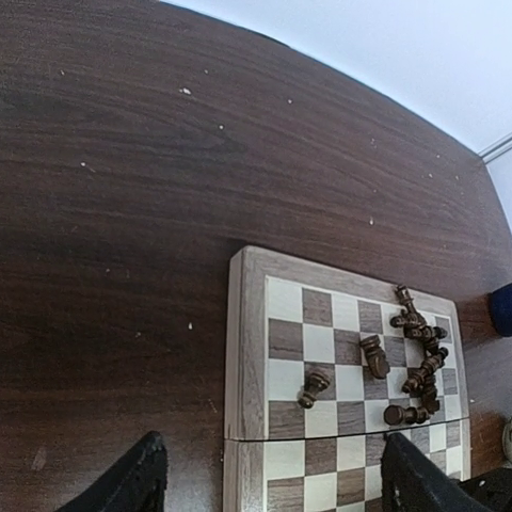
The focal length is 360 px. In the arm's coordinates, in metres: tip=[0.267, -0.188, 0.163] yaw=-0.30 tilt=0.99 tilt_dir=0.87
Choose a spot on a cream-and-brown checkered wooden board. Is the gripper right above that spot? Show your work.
Cream-and-brown checkered wooden board: pixel (301, 315)
Spot straight below the gripper: (155, 433)
Gap right in the picture ≈ 0.098 m
Gap up in the picture ≈ 0.095 m
Picture right, in the arm's axes = (cos(yaw), sin(yaw)) = (cos(-0.30), sin(-0.30)) = (0.955, -0.296)
Picture up, in the arm's axes = (-sin(yaw), cos(yaw)) = (0.296, 0.955)
Move = gap right × picture right + gap up × picture up = 0.098 × (0.955, -0.296) + 0.095 × (0.296, 0.955) = (0.122, 0.062) m
New position = tip + move = (0.267, -0.188) + (0.122, 0.062) = (0.389, -0.126) m
Distance to move = √(0.122² + 0.062²) = 0.137 m
Lined up (within 0.02 m)? 0.137 ≥ 0.02, so no
